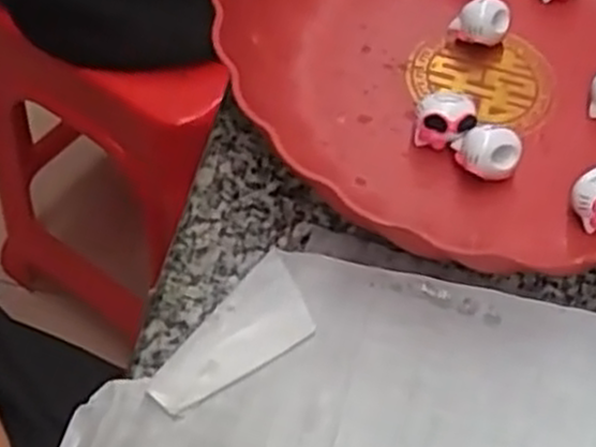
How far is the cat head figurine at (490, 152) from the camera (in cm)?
34.7
